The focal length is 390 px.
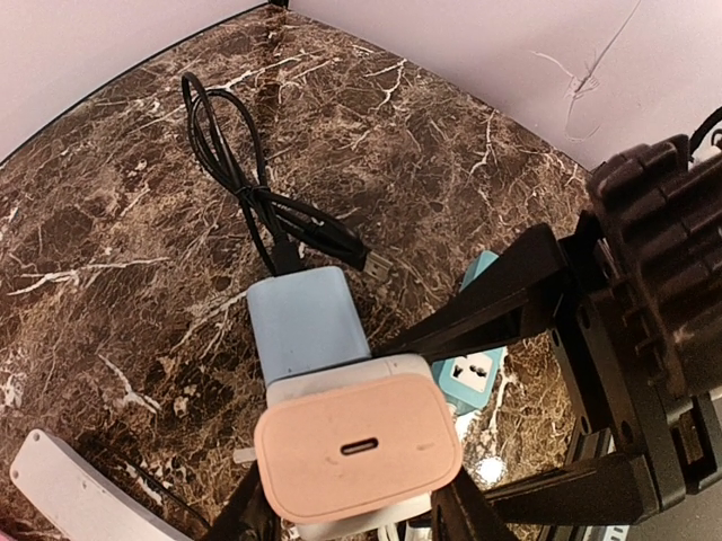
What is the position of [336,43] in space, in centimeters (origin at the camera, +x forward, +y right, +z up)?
(57.0, -2.4, 38.2)

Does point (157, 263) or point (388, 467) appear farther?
point (157, 263)

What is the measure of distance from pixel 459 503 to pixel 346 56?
2.034ft

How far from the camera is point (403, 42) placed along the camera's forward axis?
2.080ft

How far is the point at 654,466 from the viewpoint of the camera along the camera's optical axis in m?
0.072

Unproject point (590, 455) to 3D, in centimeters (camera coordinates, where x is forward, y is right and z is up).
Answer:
(31.5, 24.6, -18.9)

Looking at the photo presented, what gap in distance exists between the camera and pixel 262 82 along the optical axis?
0.474 metres

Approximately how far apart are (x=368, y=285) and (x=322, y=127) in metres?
0.216

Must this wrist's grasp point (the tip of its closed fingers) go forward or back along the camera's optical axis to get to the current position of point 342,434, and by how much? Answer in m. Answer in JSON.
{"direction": "back", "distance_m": 0.017}

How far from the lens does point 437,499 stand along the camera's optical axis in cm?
8.6

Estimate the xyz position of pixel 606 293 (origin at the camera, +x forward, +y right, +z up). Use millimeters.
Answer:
(99, 77, -6)

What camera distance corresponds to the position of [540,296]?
13.2cm

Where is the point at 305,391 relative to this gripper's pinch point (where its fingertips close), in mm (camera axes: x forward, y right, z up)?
(24, -17, 17)

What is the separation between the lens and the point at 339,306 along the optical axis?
5.82 inches

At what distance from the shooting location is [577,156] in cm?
63.5

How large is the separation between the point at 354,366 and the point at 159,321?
233mm

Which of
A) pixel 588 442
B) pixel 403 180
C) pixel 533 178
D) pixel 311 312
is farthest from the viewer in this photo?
pixel 533 178

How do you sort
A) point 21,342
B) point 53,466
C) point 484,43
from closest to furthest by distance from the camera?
point 53,466 → point 21,342 → point 484,43

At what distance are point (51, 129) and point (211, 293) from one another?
0.327 meters

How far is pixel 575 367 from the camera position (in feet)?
0.437

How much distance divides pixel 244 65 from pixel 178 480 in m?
0.514

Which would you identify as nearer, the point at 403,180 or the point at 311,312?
the point at 311,312

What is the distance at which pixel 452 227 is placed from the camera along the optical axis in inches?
16.50

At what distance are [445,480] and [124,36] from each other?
620 millimetres

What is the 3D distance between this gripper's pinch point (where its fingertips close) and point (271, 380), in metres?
0.051

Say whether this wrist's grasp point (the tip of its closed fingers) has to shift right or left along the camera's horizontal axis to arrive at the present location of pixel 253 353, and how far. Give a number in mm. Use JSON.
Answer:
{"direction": "left", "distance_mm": 82}

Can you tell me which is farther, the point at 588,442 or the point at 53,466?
the point at 588,442
